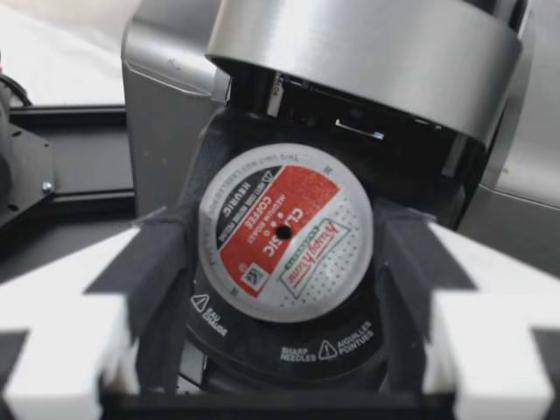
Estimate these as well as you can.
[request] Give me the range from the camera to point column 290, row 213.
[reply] 12.0 cm from the camera.
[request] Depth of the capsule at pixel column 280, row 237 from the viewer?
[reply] I'd estimate 12.1 cm.
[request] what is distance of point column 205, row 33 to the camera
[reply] It's about 25.0 cm away.
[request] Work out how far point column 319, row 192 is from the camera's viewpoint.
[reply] Roughly 12.0 cm.
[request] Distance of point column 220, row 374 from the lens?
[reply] Depth: 40.5 cm.
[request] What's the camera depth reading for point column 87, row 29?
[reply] Approximately 82.9 cm.
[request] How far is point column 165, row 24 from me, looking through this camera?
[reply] Estimated at 25.3 cm.
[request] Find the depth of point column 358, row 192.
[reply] The depth is 12.0 cm.
